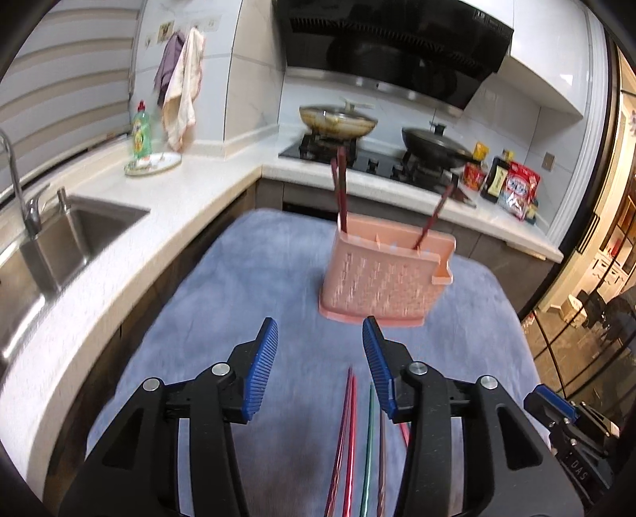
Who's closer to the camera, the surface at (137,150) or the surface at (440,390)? the surface at (440,390)
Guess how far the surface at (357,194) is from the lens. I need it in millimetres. about 722 mm
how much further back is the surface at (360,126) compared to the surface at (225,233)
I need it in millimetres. about 294 mm
